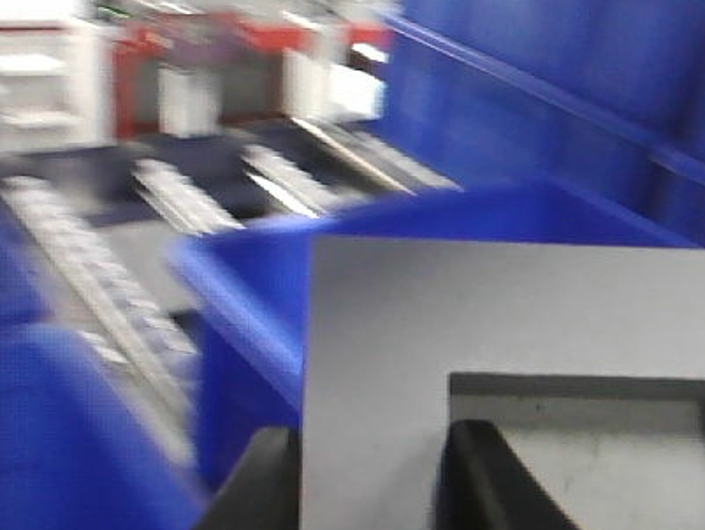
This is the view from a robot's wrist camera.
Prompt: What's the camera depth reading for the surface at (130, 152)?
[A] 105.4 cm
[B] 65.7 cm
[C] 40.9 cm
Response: [A]

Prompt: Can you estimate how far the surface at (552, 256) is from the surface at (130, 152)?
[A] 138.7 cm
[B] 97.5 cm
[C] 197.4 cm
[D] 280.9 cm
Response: [B]

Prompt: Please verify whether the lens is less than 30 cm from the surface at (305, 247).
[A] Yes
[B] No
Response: [B]

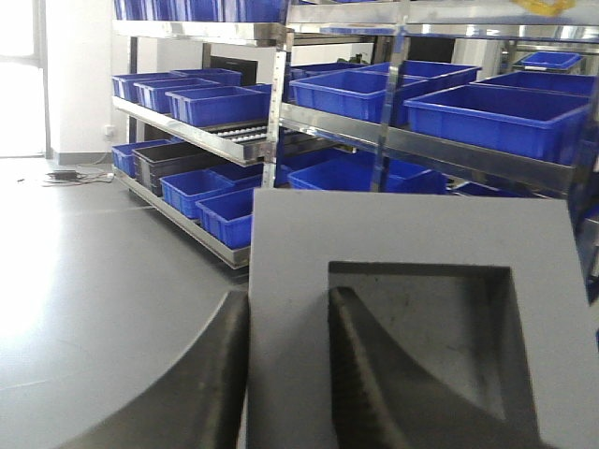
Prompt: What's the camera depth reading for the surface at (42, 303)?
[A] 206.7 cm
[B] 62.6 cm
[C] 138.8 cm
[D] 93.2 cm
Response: [A]

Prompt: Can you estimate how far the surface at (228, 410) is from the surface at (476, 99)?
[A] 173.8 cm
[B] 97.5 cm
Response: [A]

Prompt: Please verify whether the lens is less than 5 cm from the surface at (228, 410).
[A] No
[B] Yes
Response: [A]

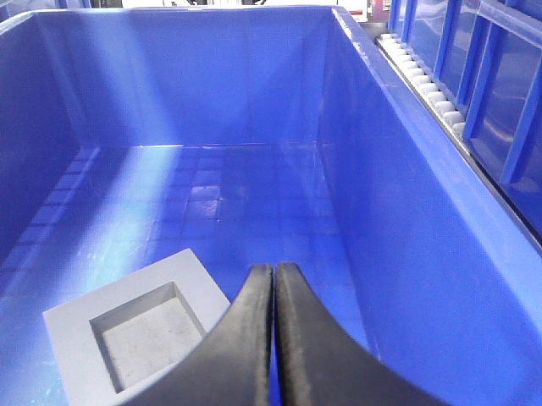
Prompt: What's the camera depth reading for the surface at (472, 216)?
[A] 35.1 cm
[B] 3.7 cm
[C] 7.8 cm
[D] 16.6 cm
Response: [D]

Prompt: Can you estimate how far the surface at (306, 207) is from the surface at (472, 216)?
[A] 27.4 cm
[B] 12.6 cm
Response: [A]

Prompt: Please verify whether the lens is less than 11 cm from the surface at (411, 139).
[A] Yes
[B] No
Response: [B]

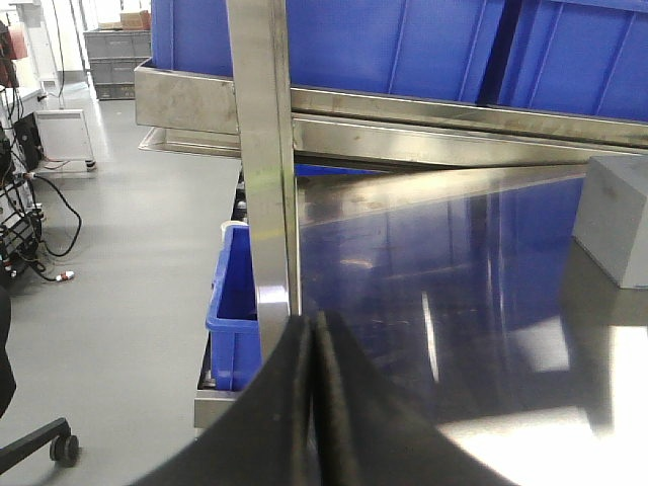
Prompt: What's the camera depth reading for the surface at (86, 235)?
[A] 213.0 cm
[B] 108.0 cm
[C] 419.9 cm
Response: [A]

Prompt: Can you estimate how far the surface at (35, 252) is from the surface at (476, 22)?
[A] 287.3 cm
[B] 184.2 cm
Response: [B]

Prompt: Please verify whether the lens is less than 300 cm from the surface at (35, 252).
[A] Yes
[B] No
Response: [A]

